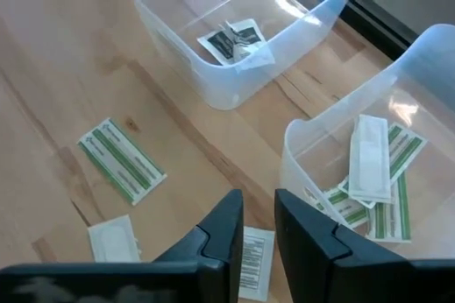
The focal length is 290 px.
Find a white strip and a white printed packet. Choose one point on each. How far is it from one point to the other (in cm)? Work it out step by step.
White strip: pixel (111, 235), depth ≈ 24.4 cm
White printed packet: pixel (234, 42), depth ≈ 30.4 cm
Offset across the image ≈ 21.7 cm
Depth offset = 30.4 - 24.4 = 6.0 cm
Straight-line distance = sqrt(offset across the image^2 + depth offset^2) = sqrt(21.7^2 + 6.0^2) = 22.5 cm
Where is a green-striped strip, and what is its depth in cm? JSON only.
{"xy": [119, 156], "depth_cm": 27.1}
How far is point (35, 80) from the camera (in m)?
0.300
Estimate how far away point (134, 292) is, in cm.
3.3
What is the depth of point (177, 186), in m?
0.262
